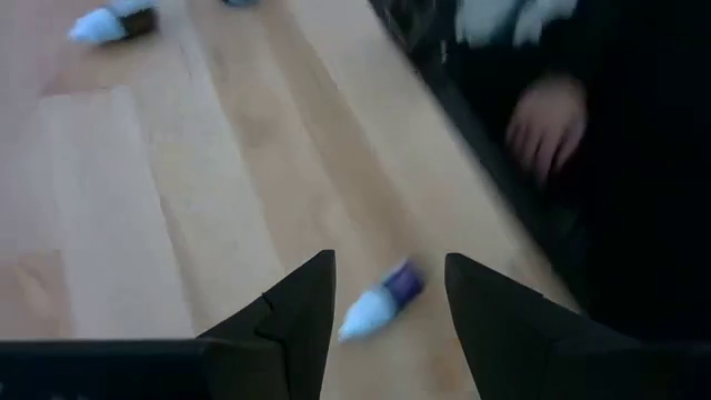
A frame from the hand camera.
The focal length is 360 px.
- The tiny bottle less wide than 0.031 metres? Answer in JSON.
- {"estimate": true}
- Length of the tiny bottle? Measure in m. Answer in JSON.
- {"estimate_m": 0.052}
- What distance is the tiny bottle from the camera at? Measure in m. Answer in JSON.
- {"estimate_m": 0.167}
